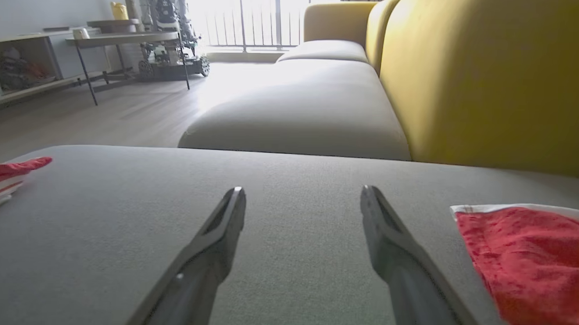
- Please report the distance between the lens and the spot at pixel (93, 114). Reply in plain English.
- The camera is separated from the spot at pixel (93, 114) by 2.040 m.
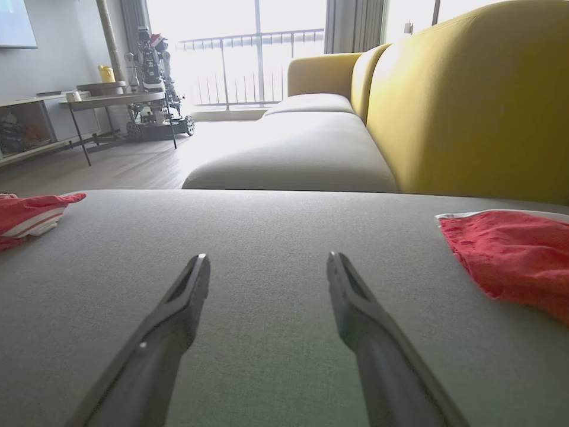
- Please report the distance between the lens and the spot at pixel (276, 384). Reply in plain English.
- The camera is separated from the spot at pixel (276, 384) by 0.213 m.
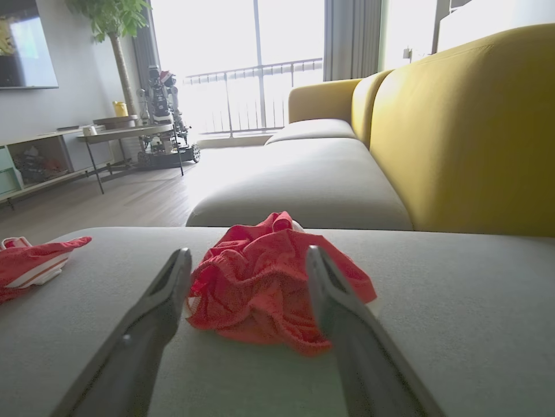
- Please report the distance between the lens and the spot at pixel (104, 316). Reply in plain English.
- The camera is separated from the spot at pixel (104, 316) by 0.308 m.
